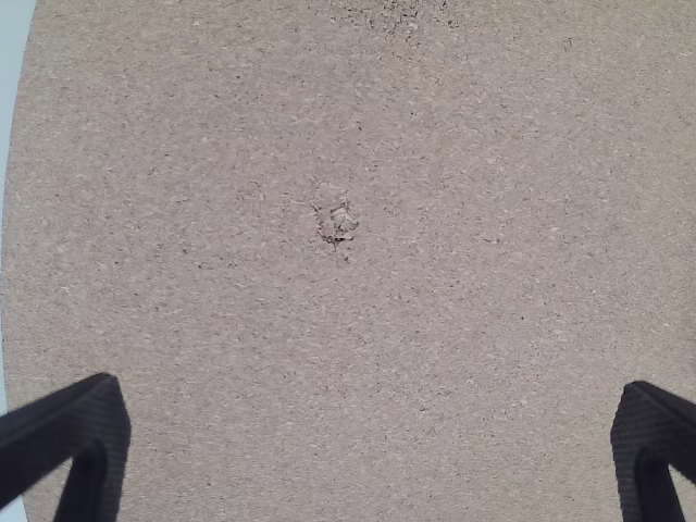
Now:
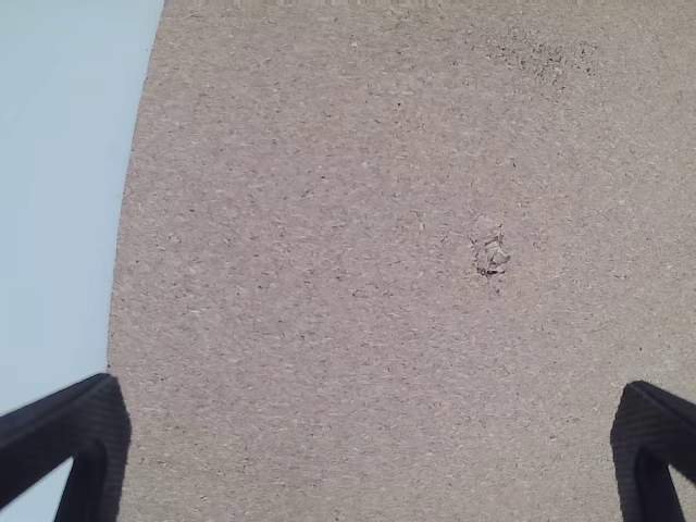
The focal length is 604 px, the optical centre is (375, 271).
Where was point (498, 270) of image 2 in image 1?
[346, 237]
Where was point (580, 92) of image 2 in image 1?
[439, 47]
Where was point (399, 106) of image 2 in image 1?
[238, 78]
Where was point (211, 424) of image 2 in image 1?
hidden
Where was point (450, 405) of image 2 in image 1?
[306, 374]
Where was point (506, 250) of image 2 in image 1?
[354, 216]
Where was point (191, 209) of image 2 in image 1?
[57, 194]
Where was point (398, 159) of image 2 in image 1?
[237, 131]
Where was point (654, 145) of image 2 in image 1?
[532, 97]
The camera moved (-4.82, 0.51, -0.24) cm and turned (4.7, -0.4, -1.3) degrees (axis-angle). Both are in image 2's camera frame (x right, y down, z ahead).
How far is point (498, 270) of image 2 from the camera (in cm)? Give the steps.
Match in image 1: (346, 237)
Lens distortion: small
With the camera's turn undone = (346, 237) rotated by (-4.7, 0.4, 1.3) degrees = (350, 286)
Disparity in x = 350 - 498 = -148 px
Pixels from centre = 350 - 375 = -25 px
Depth = (focal length * move right - pixels from centre * move ahead) / disparity = (604 * (-4.82) - (-25) * (-0.24)) / (-148) = (-2911.28 - 6) / (-148) = -2917.28 / (-148) = 19.7 cm
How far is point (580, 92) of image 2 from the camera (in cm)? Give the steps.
Match in image 1: (439, 47)
Lens distortion: too large to triangulate
Depth by eye ≈ 19.1 cm
